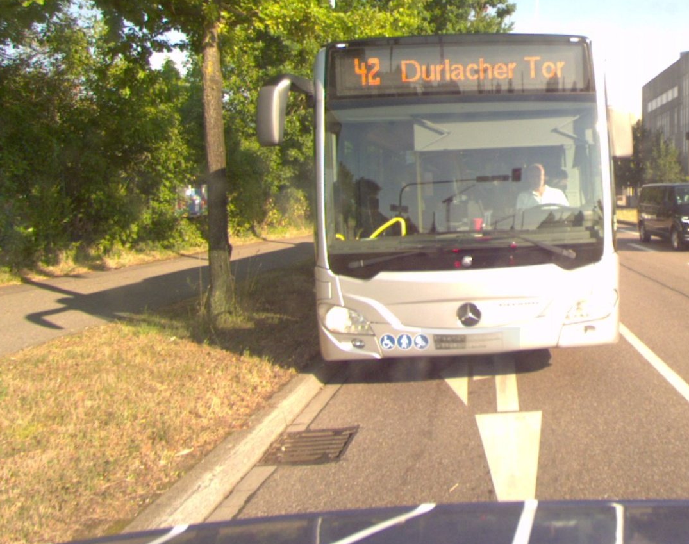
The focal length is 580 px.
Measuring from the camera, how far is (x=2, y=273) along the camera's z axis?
12.0m

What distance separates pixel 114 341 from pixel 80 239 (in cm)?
716

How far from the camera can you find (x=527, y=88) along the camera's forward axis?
4427 millimetres

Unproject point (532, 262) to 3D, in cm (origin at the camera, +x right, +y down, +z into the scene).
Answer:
(151, -6, 448)

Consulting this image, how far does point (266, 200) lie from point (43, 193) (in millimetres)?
10902

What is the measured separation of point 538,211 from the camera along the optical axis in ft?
17.6

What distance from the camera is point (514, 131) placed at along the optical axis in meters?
4.60

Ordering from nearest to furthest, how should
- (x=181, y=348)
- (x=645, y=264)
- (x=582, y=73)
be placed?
(x=582, y=73) < (x=181, y=348) < (x=645, y=264)

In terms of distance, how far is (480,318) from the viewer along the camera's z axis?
450 cm

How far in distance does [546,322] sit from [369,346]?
1377 mm

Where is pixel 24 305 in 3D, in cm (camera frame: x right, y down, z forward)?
(-417, 40, 1029)

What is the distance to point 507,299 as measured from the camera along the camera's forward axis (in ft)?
14.3

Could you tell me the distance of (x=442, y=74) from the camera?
15.0 feet

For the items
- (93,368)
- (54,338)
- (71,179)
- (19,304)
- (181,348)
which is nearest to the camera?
(93,368)

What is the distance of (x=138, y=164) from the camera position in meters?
15.6

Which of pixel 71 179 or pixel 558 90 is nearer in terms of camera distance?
pixel 558 90

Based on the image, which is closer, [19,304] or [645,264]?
[19,304]

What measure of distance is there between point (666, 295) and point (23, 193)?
11348 mm

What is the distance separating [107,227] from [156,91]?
5.90 m

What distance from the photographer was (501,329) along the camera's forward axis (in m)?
4.45

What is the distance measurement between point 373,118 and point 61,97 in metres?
10.4

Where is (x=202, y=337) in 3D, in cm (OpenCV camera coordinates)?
(-131, 65, 706)

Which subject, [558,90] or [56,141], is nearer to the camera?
[558,90]
